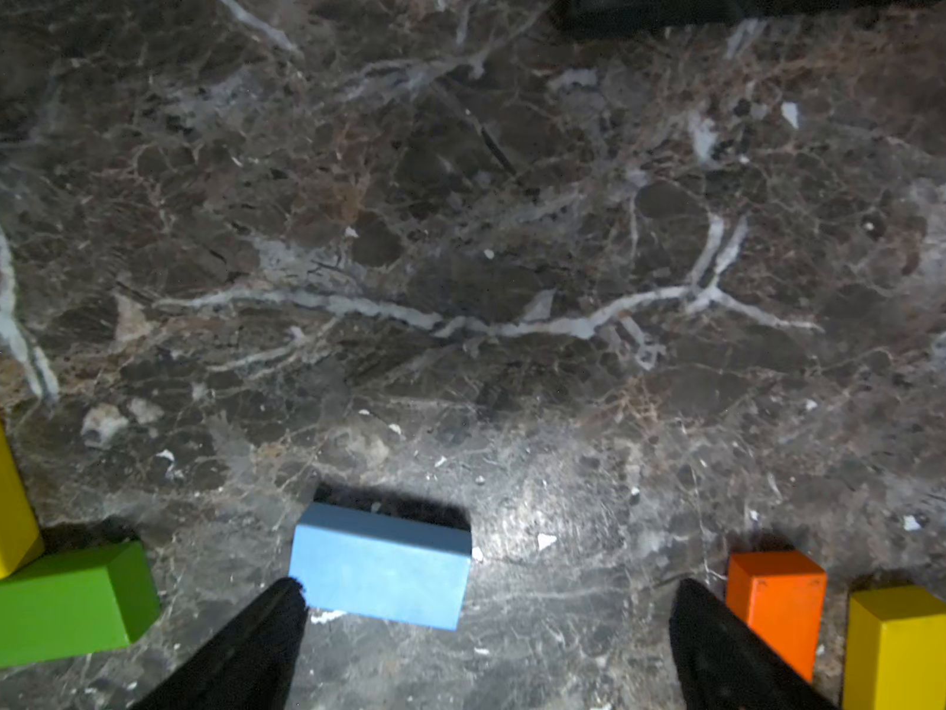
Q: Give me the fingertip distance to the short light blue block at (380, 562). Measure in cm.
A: About 5.7 cm
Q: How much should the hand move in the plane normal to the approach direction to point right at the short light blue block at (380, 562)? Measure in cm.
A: Left by 3.7 cm, then down by 3.0 cm
